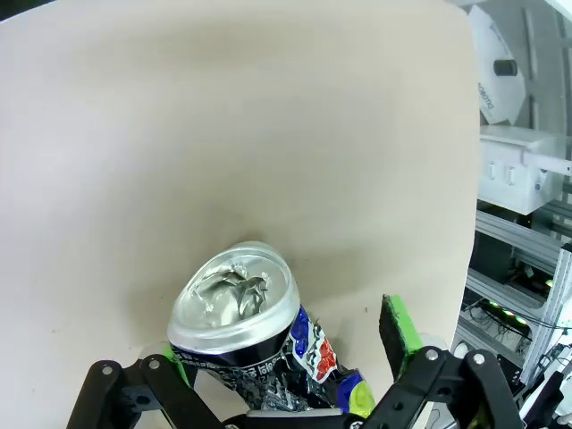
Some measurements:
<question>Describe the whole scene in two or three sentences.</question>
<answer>A crumpled can with a silver end and a dark, colorful printed side sits near a black gripper with green pads on its fingers. It is on a plain, pale surface that fills most of the view. Metal framing, white equipment and some cables are visible along the right side.</answer>
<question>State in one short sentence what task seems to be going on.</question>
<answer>A robot gripper seems to be picking up or handling a crushed can on a table.</answer>
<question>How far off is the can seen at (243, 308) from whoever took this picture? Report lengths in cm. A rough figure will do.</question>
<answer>12</answer>
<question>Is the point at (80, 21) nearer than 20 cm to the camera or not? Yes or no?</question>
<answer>yes</answer>
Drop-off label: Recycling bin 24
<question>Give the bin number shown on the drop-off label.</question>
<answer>Bin 24</answer>
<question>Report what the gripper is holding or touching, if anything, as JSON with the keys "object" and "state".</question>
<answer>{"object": "crushed can", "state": "between the gripper fingers; firm grip not clear"}</answer>
